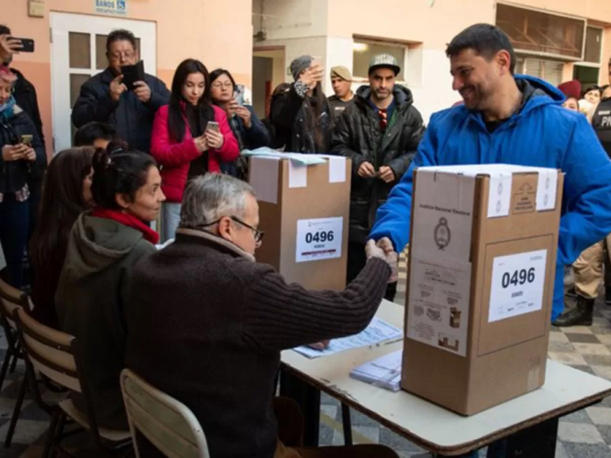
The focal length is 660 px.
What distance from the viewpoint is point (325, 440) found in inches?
119

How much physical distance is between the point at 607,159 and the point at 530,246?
2.37 ft

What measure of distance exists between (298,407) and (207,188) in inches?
32.5

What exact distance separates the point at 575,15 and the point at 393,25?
4.03 meters

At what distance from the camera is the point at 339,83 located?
5582mm

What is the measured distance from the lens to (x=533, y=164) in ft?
6.85

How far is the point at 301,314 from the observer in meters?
1.58

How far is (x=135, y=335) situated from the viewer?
5.54 feet

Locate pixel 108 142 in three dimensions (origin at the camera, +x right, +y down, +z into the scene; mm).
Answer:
(-1069, -470, 3628)

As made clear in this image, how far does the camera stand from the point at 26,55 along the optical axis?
5.34 m

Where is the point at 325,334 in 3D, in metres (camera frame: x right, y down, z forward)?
(0.05, 0.26, 1.65)

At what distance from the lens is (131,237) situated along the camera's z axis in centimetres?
222

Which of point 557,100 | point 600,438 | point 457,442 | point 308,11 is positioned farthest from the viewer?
point 308,11

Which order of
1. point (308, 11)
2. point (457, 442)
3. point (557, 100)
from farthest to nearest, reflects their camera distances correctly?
point (308, 11), point (557, 100), point (457, 442)

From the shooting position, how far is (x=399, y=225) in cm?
209

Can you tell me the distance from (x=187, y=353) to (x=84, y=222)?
89 cm

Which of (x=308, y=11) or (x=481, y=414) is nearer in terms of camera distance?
(x=481, y=414)

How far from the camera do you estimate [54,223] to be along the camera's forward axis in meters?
2.70

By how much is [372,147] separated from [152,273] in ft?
8.55

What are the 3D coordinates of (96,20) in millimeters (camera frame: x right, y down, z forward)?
(-1748, -1749, 5612)

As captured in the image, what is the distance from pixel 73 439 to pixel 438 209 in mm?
2308

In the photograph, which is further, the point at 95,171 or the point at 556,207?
the point at 95,171

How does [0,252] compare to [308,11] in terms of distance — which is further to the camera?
[308,11]
